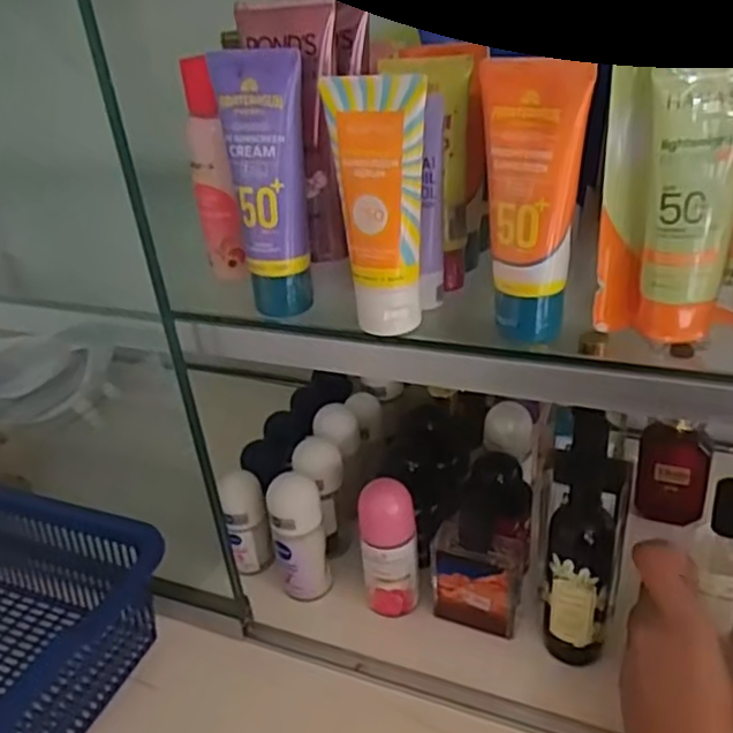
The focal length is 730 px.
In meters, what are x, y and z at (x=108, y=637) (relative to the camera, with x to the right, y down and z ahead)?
(-0.161, 0.170, 0.454)

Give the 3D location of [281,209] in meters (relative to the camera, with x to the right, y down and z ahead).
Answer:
(-0.045, -0.083, 0.383)

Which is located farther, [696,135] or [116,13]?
[116,13]

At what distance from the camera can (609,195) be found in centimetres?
32.1

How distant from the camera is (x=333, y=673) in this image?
518mm

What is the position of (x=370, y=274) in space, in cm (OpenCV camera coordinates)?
(0.2, -4.6, 36.9)

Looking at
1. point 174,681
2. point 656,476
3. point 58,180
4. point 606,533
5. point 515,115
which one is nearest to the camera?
point 515,115

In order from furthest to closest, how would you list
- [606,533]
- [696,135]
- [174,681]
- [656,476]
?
[656,476] → [174,681] → [606,533] → [696,135]

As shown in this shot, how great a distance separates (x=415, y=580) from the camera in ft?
1.71

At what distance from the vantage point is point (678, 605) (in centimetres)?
37.9

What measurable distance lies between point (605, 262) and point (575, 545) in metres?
0.19

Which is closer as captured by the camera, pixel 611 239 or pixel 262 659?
pixel 611 239

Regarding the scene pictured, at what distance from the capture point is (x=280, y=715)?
507 mm

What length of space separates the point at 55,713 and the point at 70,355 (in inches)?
17.56

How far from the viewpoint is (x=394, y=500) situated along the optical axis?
499mm

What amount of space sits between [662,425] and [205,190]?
38.5cm

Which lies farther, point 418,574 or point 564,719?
point 418,574

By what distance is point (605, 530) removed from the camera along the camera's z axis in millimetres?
444

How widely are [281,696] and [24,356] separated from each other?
45.5 cm

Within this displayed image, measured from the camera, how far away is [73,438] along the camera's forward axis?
2.621 feet

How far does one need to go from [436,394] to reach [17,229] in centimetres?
65.7

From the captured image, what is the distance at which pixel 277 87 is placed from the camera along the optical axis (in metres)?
0.36

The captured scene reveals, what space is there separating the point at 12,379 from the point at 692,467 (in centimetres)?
64.8
